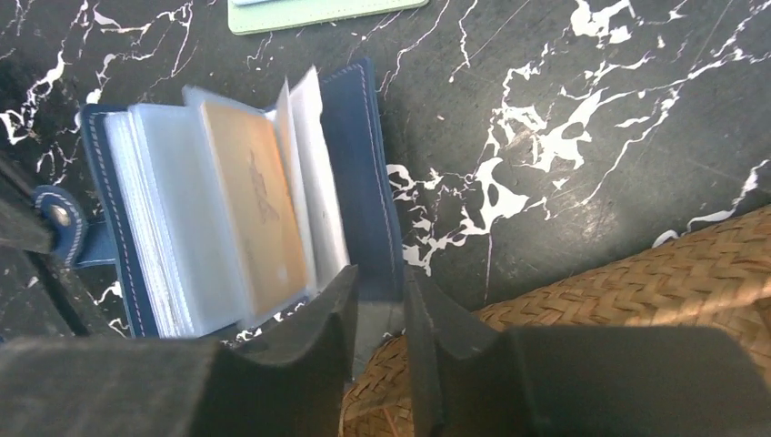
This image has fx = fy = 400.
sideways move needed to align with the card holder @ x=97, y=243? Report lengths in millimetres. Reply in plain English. Just about 103 mm left.
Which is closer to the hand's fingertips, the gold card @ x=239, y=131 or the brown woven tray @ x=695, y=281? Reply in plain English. The gold card is the closer one.
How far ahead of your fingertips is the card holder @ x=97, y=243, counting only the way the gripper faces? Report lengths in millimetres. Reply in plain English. Looks like 9 mm.
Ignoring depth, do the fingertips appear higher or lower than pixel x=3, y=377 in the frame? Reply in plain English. The fingertips are higher in the frame.
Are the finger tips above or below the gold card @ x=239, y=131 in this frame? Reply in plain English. The finger tips appear below the gold card @ x=239, y=131 in the frame.
